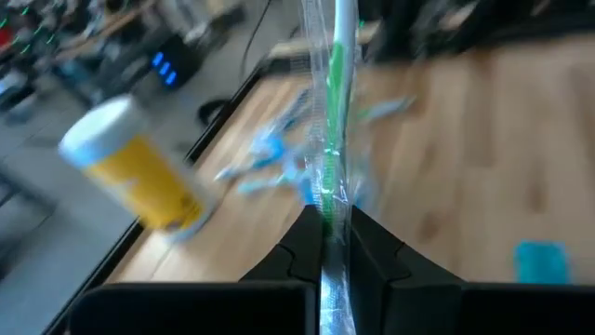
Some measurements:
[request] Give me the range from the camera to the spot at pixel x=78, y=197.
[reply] 257.8 centimetres
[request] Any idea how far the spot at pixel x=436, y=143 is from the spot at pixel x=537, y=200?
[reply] 14.6 centimetres
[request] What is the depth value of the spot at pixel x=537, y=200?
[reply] 33.5 centimetres
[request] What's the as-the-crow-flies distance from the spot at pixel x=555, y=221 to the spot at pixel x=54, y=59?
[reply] 389.0 centimetres
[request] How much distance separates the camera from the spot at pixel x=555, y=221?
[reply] 31.5 centimetres
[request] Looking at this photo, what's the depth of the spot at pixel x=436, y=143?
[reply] 44.3 centimetres
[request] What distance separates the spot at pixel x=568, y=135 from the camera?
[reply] 37.4 centimetres
